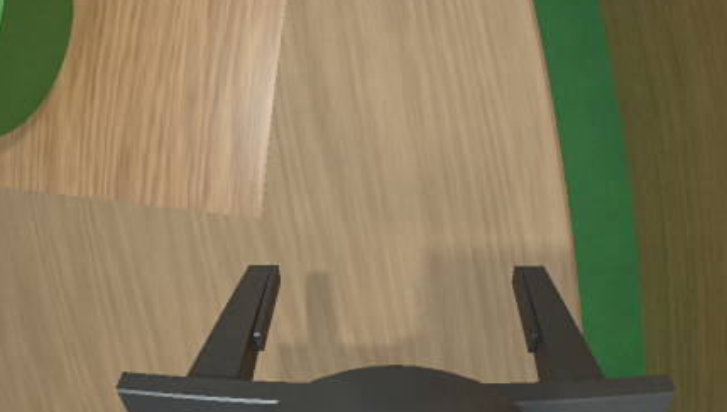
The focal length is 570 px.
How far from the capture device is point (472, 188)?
211 mm

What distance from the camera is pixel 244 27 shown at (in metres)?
0.217

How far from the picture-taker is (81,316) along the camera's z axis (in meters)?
0.239

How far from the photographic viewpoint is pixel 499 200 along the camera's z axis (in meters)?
0.210

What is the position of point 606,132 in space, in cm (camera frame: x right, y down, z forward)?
(39.7, -12.4, 87.2)

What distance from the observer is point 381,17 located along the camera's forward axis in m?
0.210

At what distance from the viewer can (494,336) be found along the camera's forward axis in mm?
215

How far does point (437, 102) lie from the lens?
210 mm

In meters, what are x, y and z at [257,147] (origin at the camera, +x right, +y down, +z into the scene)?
(-0.042, -0.023, 0.220)

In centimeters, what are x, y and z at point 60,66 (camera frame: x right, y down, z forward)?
(-13.8, -6.4, 22.9)

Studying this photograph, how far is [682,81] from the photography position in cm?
59.9

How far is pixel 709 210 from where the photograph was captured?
0.580 m
